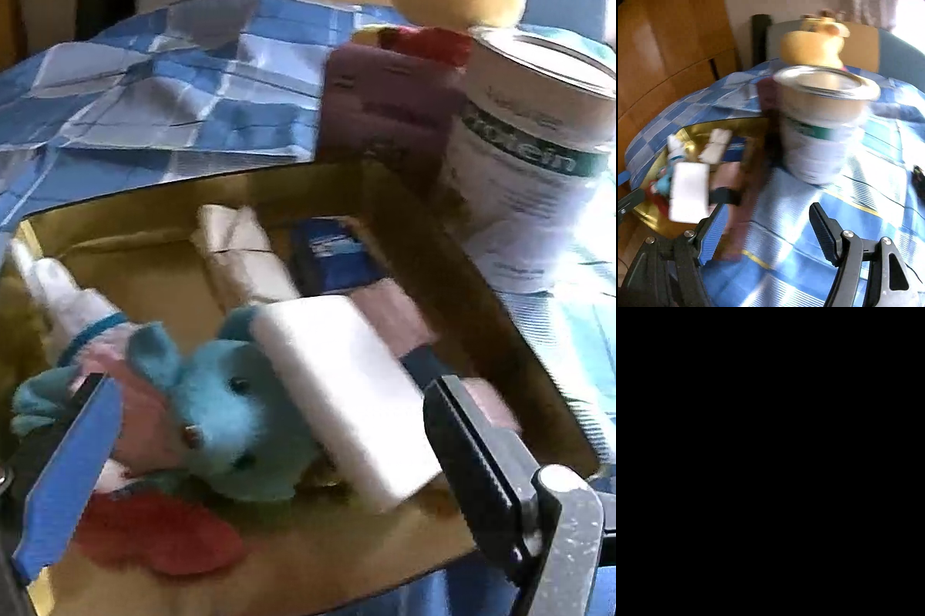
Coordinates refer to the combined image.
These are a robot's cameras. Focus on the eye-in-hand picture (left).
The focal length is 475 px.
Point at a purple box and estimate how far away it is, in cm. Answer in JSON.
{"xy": [383, 114], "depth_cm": 34.2}
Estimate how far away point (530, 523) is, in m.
0.06
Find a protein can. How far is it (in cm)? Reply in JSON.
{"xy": [538, 144], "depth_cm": 25.0}
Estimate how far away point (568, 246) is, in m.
0.30
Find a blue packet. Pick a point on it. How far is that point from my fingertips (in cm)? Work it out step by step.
Where the fingertips would meet: at (270, 373), depth ≈ 13.1 cm
Blue packet: at (333, 252), depth ≈ 30.0 cm
Forward = object depth - fingertip depth = 30.0 - 13.1 = 16.9 cm
Right of the fingertips ≈ 4.0 cm
Down from the fingertips ≈ -3.4 cm
Distance = √(forward² + right² + down²) = √(16.9² + 4.0² + (-3.4)²) = 17.7 cm
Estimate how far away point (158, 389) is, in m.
0.19
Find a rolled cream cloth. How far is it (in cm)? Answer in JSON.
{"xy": [245, 252], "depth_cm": 30.1}
